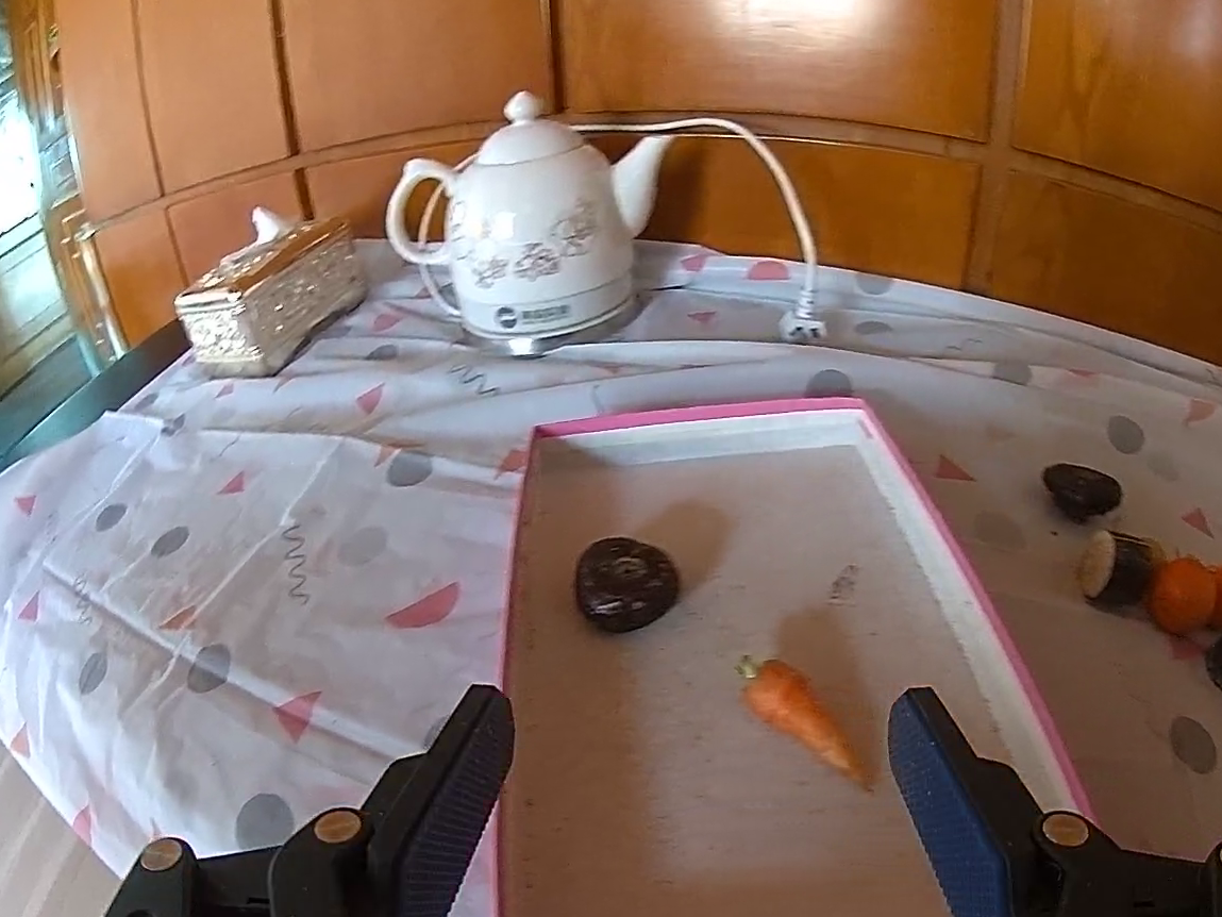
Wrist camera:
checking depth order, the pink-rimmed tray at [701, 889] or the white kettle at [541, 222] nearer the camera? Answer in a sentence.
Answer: Comparing the pink-rimmed tray at [701, 889] and the white kettle at [541, 222], the smaller distance from the camera belongs to the pink-rimmed tray.
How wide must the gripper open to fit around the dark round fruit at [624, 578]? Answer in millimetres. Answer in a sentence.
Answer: To fit around the dark round fruit at [624, 578], the fingers should spread 43 millimetres.
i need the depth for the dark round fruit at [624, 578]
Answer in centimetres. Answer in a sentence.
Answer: In this image, the depth of the dark round fruit at [624, 578] is roughly 26.8 centimetres.
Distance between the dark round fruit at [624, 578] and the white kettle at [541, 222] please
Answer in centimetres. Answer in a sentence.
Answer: The distance of the dark round fruit at [624, 578] from the white kettle at [541, 222] is about 29.3 centimetres.
